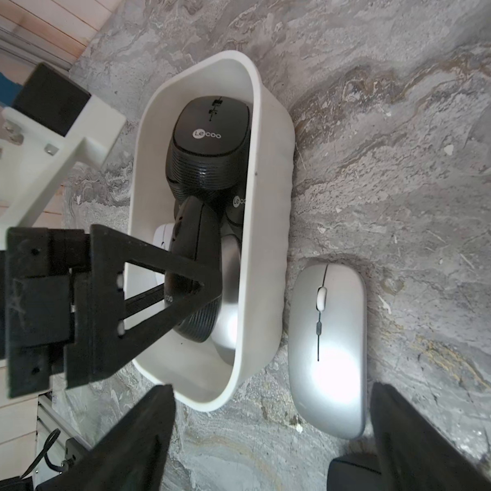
If the silver mouse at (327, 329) were knocked straight sideways toward the closer of the photo's left and right edges, which edge would it head for, right or left?
=> Right.
To tow the silver mouse further from the centre of the photo, which side of it should the rope be tied to, right or left?
=> Right.
